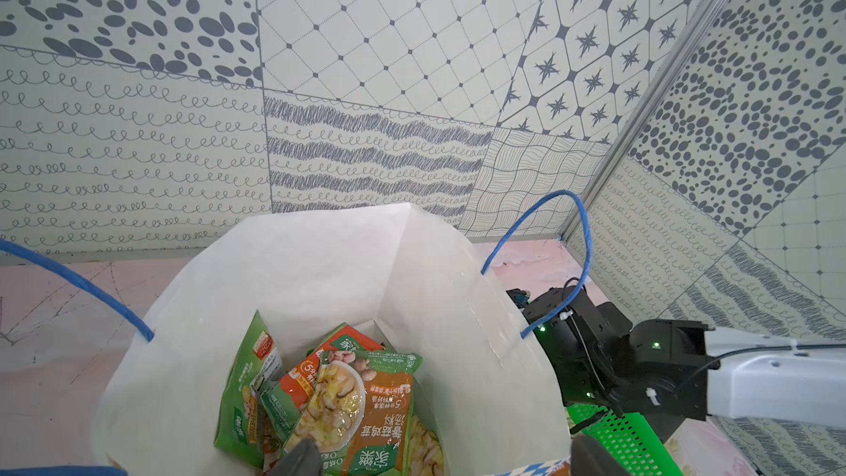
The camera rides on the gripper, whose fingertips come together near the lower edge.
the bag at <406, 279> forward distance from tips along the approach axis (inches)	11
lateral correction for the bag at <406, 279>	left
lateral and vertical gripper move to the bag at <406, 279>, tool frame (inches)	left: 2, down: 4
